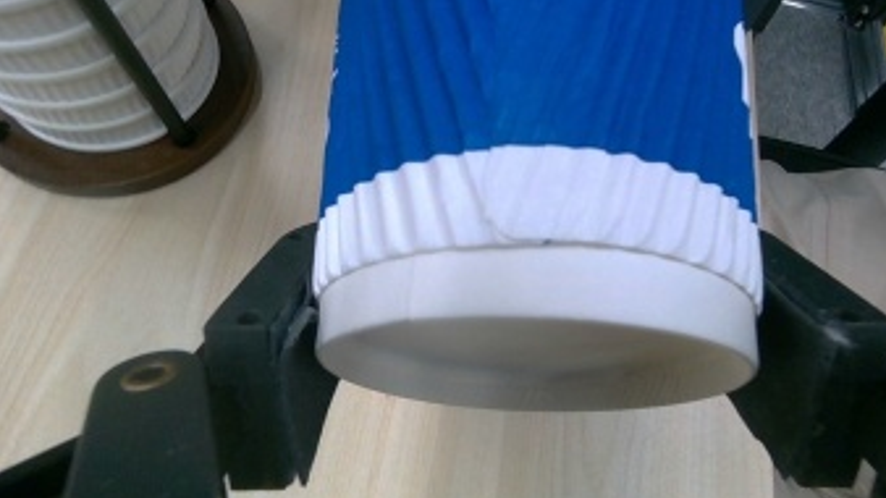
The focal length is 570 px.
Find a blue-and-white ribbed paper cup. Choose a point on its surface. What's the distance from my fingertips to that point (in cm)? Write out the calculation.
Where the fingertips would meet: pixel (519, 252), depth ≈ 11.2 cm
Blue-and-white ribbed paper cup: pixel (538, 281), depth ≈ 5.7 cm
Ahead = object depth - fingertip depth = 5.7 - 11.2 = -5.5 cm
Right of the fingertips ≈ -0.3 cm
Down from the fingertips ≈ 0.0 cm
Straight-line distance = √(ahead² + right² + down²) = √((-5.5)² + (-0.3)² + 0.0²) = 5.5 cm
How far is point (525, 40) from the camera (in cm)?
6.1
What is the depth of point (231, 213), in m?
0.22
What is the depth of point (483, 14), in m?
0.06
